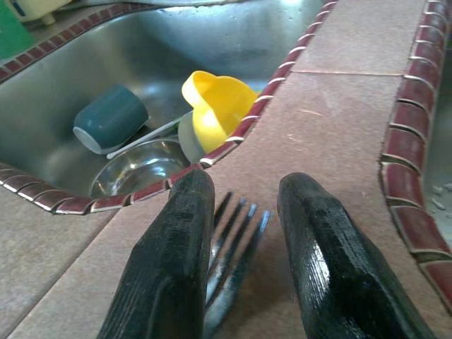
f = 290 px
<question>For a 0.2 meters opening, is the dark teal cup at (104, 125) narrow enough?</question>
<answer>yes</answer>
